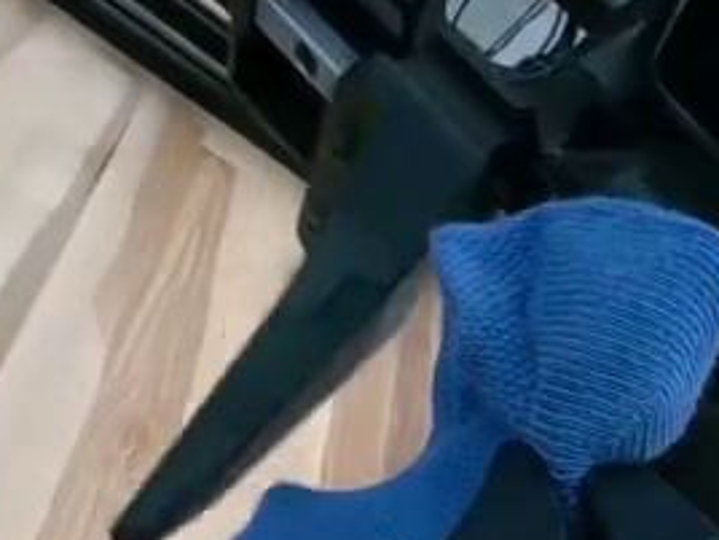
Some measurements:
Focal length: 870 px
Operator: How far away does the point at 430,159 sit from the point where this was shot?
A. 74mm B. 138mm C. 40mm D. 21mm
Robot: B.
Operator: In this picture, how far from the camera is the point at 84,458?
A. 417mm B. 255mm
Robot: A.
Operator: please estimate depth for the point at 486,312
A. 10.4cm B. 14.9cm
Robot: A.
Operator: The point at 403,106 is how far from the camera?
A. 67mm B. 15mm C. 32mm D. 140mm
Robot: D.
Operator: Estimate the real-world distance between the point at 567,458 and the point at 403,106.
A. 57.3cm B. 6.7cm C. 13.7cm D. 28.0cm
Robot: B.
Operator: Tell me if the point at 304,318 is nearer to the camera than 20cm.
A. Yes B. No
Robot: A.
